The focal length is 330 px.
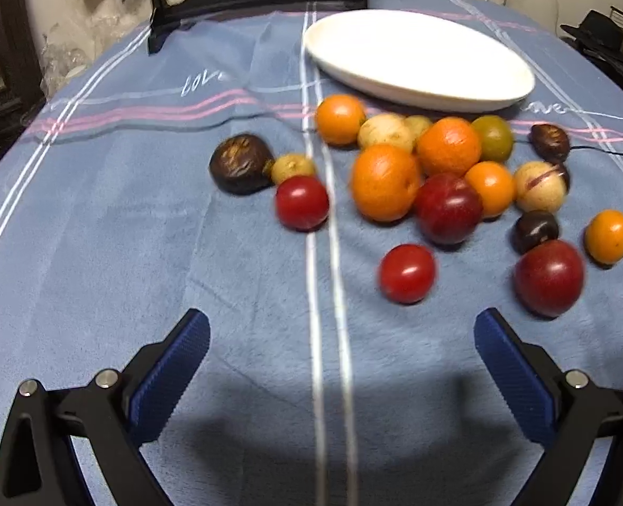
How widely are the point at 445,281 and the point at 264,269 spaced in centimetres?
9.7

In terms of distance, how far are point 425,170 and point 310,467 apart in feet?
0.591

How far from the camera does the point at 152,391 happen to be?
0.073m

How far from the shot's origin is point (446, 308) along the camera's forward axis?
0.155 m

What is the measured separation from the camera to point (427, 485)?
0.108m

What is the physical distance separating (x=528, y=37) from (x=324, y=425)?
61.1 cm

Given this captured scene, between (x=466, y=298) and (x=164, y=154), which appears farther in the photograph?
(x=164, y=154)

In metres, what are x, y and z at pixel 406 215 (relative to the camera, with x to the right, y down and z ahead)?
(0.058, -0.023, 0.192)

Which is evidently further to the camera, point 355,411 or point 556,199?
point 556,199

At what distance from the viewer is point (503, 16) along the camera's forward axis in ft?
1.376

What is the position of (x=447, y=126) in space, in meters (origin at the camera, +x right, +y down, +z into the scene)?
(0.085, -0.079, 0.181)

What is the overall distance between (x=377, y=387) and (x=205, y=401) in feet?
0.260

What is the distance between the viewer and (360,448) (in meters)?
0.122

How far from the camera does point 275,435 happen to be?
0.127 m

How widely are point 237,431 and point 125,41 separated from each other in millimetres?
598

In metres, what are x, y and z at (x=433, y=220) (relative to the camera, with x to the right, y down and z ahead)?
(0.064, -0.017, 0.162)

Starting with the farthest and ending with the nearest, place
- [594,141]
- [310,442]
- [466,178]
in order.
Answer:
[594,141]
[466,178]
[310,442]

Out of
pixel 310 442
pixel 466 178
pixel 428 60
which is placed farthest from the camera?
pixel 428 60

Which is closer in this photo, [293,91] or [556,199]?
[556,199]

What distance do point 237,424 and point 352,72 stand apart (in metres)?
0.251

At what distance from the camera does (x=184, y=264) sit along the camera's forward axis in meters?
0.177

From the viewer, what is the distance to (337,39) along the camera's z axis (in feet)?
1.055

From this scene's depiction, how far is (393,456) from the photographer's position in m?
0.118
